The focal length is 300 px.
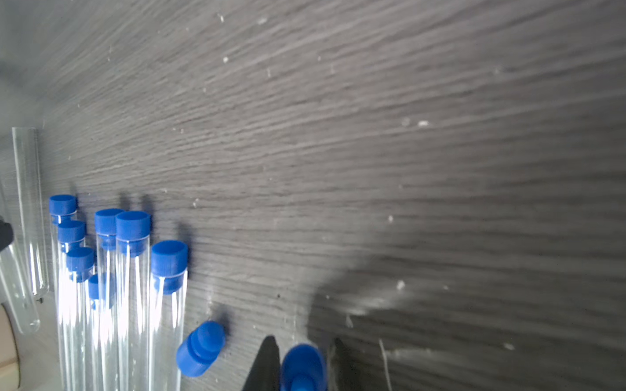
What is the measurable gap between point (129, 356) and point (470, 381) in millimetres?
201

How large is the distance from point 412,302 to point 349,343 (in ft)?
0.090

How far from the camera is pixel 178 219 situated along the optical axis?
144mm

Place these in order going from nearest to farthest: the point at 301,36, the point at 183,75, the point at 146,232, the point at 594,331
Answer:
the point at 594,331
the point at 301,36
the point at 183,75
the point at 146,232

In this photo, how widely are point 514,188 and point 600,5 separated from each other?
3.4cm

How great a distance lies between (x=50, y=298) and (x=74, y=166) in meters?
0.152

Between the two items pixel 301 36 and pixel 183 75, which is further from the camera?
pixel 183 75

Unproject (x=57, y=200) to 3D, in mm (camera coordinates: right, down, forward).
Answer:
(-176, 3, 204)

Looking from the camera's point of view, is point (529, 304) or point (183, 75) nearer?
point (529, 304)

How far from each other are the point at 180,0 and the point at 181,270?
11.0 cm

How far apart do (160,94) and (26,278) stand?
0.329 m

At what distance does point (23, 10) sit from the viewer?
24.4cm

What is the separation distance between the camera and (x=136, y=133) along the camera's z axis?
157 mm

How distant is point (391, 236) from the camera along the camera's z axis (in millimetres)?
83

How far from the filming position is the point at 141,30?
139mm

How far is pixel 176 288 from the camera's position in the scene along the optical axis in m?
0.142

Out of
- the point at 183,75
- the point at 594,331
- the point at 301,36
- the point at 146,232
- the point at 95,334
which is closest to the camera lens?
the point at 594,331

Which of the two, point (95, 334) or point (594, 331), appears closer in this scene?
point (594, 331)

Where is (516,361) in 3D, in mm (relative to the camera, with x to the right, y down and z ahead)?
(48, 36, 70)

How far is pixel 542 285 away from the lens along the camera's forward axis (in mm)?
65

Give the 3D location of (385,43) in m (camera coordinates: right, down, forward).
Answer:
(0.019, -0.037, 0.075)

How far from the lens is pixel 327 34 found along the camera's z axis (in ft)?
0.274

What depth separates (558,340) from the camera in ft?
0.213
